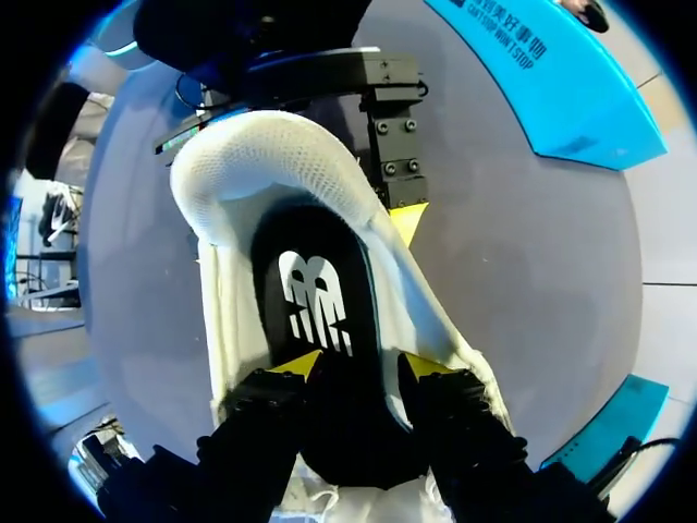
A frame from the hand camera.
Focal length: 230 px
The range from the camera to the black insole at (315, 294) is 11.5 cm.
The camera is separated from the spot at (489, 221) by 15.9 cm.
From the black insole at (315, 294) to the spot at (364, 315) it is 2.7 cm.
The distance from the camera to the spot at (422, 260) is 15.6 cm.
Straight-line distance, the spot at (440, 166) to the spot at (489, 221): 5.8 cm.
